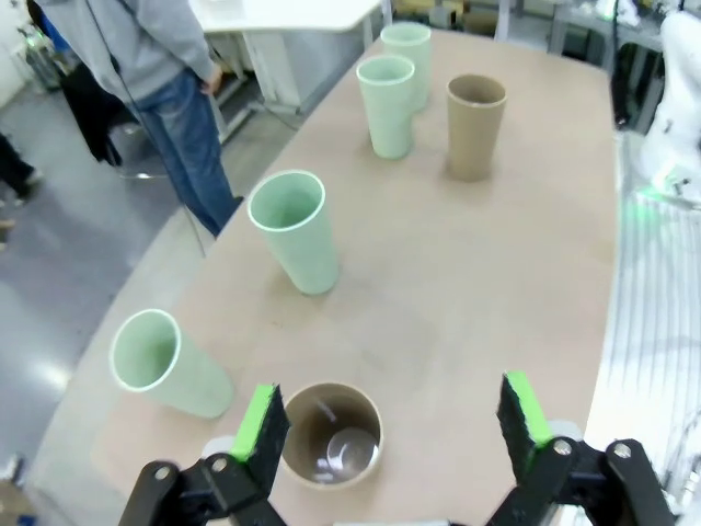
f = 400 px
Which object has the greater depth, the surface at column 175, row 414 or the surface at column 559, row 77?
surface at column 559, row 77
distance camera the surface at column 287, row 60
Report lengths in inches.
79.2
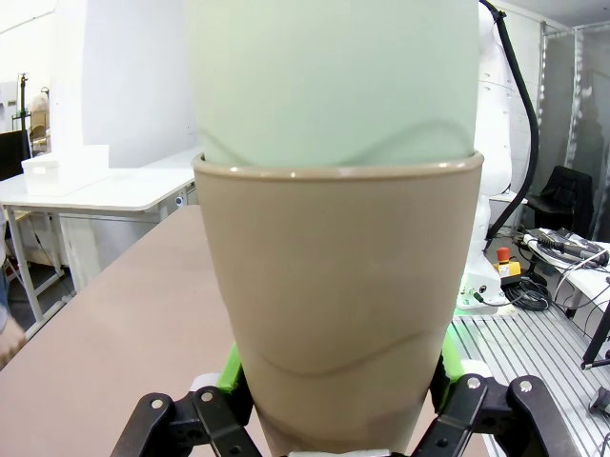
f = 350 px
Which object has the greater depth, the surface at column 57, row 49 or the surface at column 295, row 425?
surface at column 57, row 49
distance camera the surface at column 585, row 121
Report lengths in inches.
94.1
